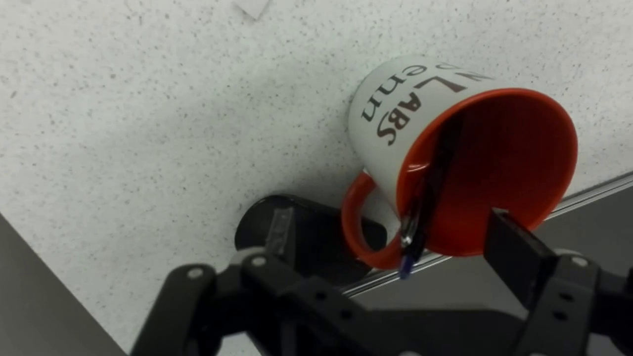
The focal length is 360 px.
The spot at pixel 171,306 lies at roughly 4 in from the camera.
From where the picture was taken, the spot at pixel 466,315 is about 4 in away.
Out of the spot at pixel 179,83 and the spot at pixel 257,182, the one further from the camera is the spot at pixel 257,182.
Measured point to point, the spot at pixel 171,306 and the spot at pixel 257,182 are 6 in apart.
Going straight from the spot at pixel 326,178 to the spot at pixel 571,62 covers 7 in.
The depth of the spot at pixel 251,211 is 10 in.
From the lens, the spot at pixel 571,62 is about 10 in away.
